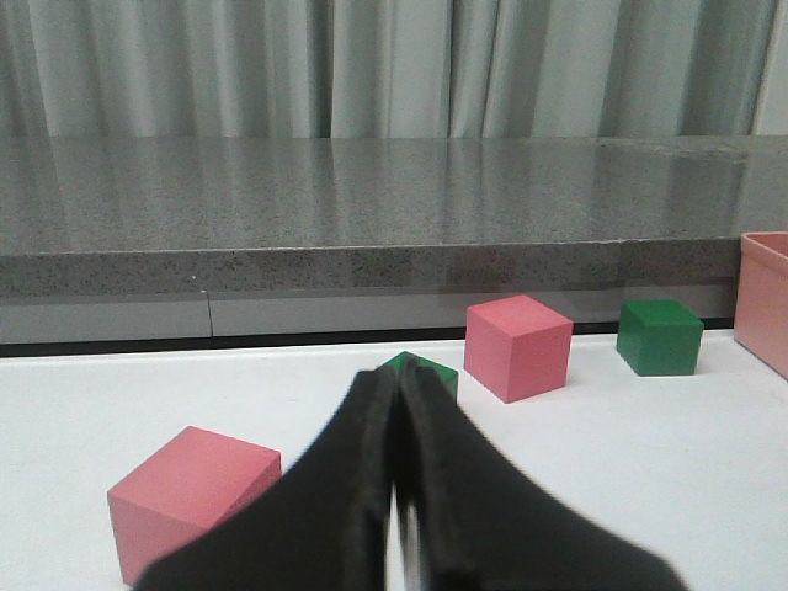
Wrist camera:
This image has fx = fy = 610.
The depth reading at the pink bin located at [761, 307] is 20.6 inches.
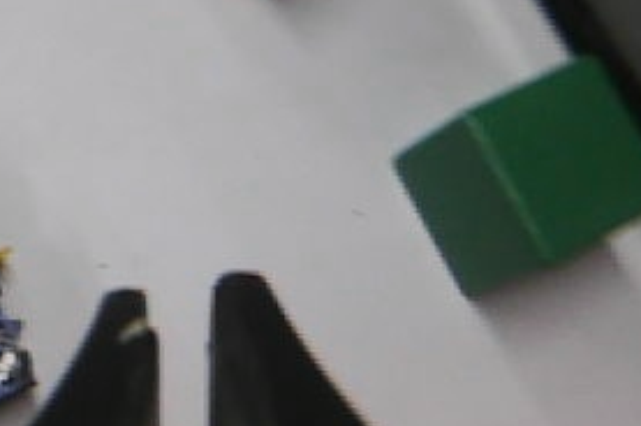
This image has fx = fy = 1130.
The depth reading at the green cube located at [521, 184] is 11.7 inches.
